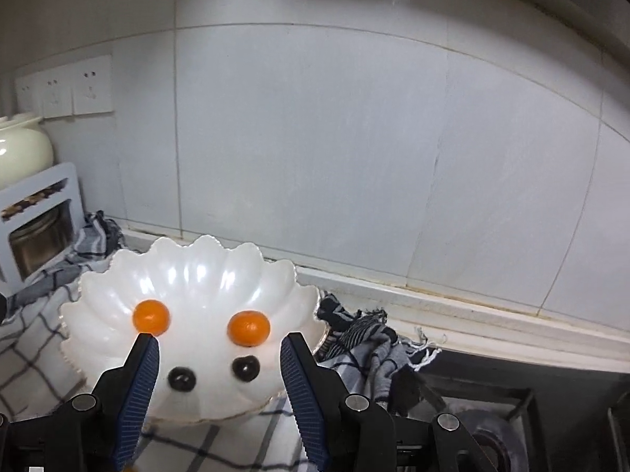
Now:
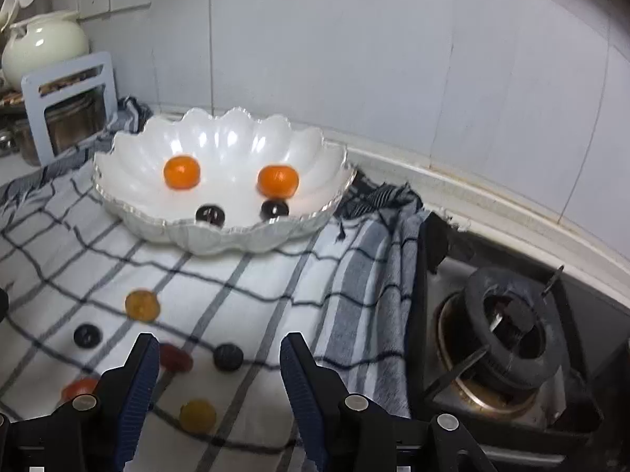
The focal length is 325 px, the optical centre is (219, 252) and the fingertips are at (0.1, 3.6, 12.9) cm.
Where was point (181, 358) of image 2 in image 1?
out of view
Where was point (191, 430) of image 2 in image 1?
out of view
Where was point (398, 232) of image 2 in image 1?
[371, 382]
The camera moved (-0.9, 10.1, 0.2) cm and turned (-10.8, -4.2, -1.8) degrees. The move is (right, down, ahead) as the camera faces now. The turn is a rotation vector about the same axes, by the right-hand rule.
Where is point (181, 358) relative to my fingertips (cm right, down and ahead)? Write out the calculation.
Same point in image 1: out of view, so can't triangulate
Depth ~ 21.5 cm
Right of the camera ~ -2.6 cm
Down from the camera ~ 7.3 cm
Offset = (right, down, depth) - fingertips = (-2.6, 7.3, 21.5) - (0.1, 3.6, 12.9) = (-2.7, 3.7, 8.6) cm
If I closed now, would that point be between the fingertips? no
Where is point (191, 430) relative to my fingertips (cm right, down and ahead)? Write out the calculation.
Same point in image 1: out of view, so can't triangulate
Depth ~ 17.9 cm
Right of the camera ~ -1.8 cm
Down from the camera ~ 11.0 cm
Offset = (right, down, depth) - fingertips = (-1.8, 11.0, 17.9) - (0.1, 3.6, 12.9) = (-1.9, 7.4, 5.0) cm
If I closed now, would that point be between the fingertips? no
